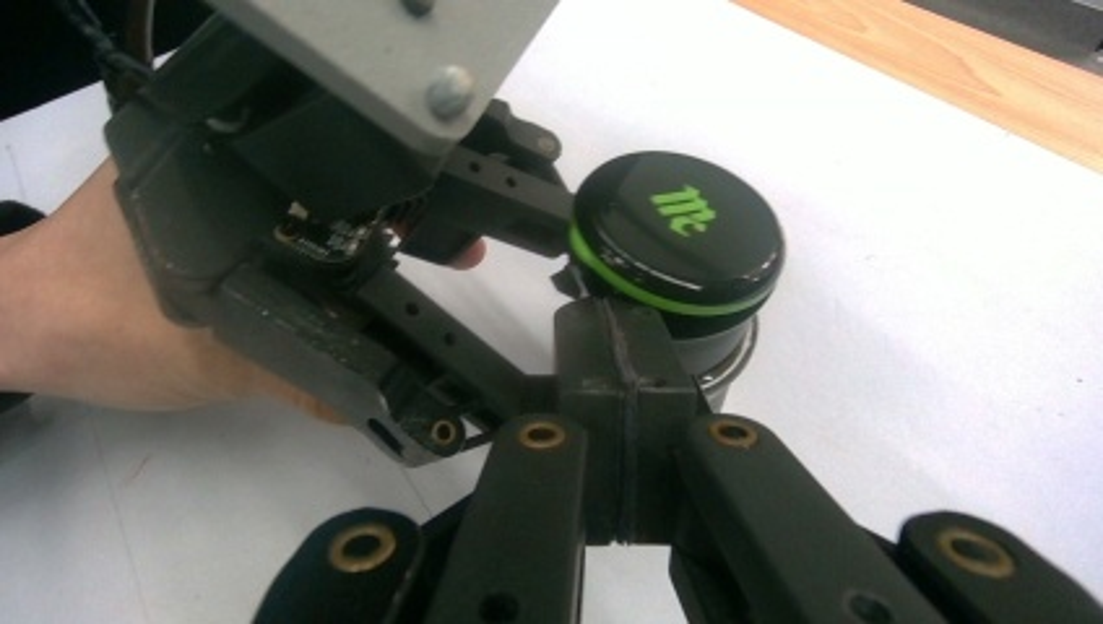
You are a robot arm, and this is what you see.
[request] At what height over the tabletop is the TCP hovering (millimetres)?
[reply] Approx. 94 mm.
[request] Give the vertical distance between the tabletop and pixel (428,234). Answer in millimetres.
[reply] Approx. 72 mm.
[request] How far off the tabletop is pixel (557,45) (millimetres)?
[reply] Approx. 0 mm.
